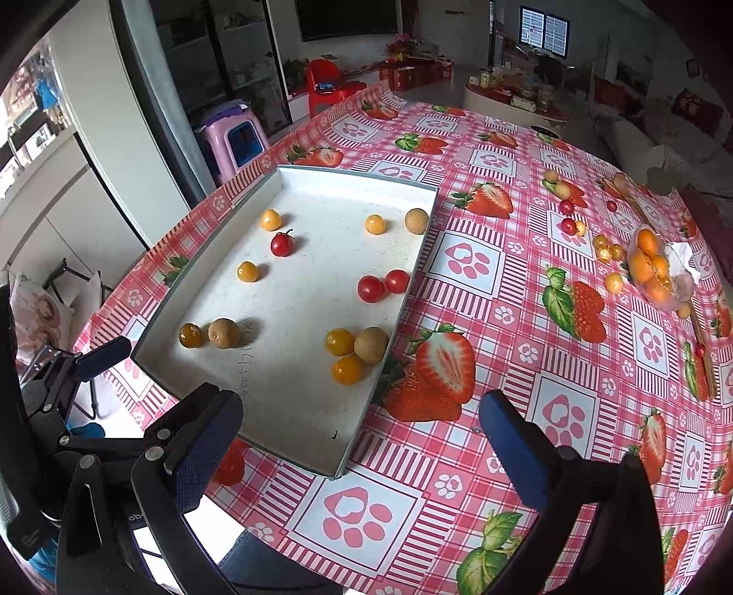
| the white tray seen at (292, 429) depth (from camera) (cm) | 18.9 |
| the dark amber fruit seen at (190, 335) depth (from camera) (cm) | 21.5 |
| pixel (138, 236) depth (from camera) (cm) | 99.5 |
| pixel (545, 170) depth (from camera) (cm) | 33.6 |
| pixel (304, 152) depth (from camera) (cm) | 38.1 |
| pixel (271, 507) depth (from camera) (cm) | 15.8 |
